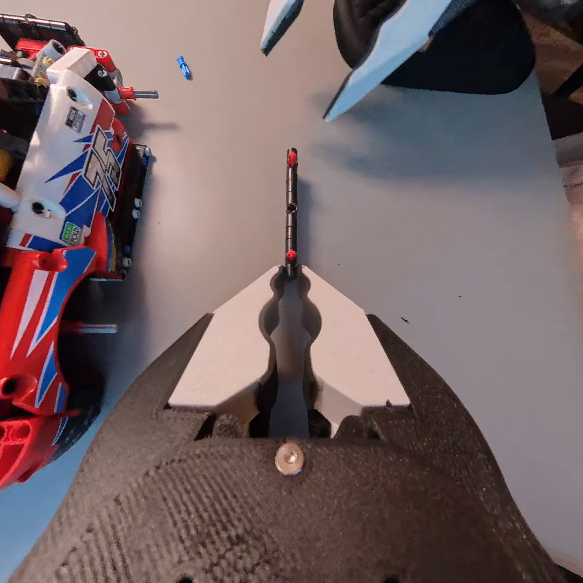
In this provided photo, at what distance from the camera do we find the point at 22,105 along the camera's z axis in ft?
0.383

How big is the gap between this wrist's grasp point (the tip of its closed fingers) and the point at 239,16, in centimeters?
24.0

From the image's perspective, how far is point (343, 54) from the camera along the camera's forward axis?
21.4 cm

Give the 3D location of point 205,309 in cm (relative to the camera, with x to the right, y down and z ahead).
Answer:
(-5.2, 1.1, 14.7)

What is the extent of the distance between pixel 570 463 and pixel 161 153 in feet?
1.071

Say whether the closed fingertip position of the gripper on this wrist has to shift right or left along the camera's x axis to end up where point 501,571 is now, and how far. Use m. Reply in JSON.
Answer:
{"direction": "right", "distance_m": 0.032}

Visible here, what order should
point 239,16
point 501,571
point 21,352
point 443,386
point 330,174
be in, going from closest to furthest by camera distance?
1. point 501,571
2. point 443,386
3. point 21,352
4. point 330,174
5. point 239,16

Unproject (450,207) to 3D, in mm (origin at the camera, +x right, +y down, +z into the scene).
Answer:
(122, -64, 187)

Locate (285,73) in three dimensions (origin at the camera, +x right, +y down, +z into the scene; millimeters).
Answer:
(-5, -181, 204)

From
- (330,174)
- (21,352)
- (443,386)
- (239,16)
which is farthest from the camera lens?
(239,16)

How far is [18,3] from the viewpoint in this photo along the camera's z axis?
7.44 inches

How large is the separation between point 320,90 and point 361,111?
38mm

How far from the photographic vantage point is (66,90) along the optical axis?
0.119 m

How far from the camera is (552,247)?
0.188m

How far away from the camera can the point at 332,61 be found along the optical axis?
21.4cm

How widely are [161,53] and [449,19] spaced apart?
0.663 feet

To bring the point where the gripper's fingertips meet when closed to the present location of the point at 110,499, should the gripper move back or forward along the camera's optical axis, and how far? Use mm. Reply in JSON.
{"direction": "back", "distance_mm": 108}

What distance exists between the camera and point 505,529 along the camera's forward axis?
44 mm

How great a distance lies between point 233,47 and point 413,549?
0.996 feet

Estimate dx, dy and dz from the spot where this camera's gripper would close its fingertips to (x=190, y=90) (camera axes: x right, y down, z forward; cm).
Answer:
(-7.8, -14.0, 3.5)

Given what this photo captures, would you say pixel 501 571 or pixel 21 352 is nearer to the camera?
pixel 501 571

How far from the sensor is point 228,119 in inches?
7.28

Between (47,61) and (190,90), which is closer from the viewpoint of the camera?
(47,61)

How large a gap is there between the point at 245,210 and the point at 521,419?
21.9 centimetres

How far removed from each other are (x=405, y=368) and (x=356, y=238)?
115 millimetres

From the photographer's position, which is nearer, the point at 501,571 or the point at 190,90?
the point at 501,571

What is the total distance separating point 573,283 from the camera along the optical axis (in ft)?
0.594
